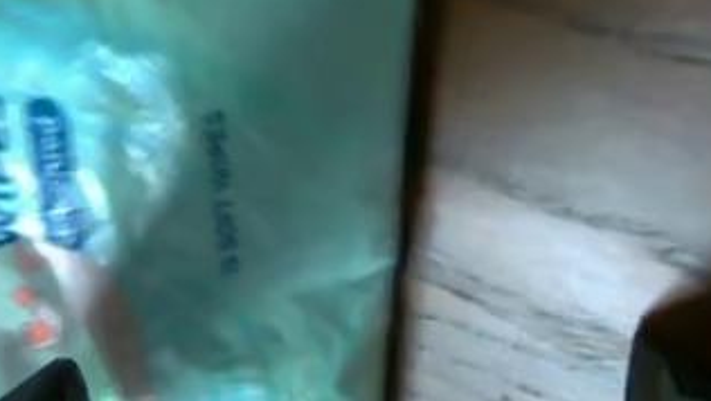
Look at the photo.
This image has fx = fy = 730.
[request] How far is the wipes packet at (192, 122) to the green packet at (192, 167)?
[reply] 0.6 cm.
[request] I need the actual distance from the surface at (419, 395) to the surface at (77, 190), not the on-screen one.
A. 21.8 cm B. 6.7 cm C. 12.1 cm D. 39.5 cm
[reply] B.
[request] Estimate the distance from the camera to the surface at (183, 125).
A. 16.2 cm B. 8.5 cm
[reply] B.
